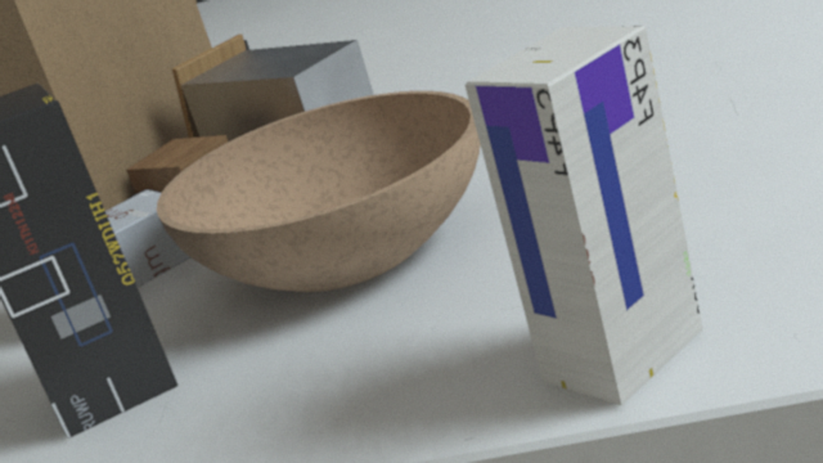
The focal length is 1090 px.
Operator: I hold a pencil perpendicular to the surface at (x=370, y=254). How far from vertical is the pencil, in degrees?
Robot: 50°.
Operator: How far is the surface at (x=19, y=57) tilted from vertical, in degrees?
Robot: 0°.
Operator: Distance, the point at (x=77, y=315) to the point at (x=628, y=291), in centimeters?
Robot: 20.4 cm.
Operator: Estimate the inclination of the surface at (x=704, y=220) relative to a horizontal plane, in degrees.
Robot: 0°.
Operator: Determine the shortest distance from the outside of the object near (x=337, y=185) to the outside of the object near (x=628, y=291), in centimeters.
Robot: 8.4 cm.
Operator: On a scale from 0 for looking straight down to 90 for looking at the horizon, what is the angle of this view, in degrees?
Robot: 67°.
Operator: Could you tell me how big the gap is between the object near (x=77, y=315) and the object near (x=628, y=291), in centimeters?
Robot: 15.2 cm.
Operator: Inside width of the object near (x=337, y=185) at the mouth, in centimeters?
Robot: 14.2 cm.
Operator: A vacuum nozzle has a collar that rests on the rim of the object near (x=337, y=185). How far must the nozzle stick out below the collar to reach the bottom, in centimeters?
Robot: 4.1 cm.
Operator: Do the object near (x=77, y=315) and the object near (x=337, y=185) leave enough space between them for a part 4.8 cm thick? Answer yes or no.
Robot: No.
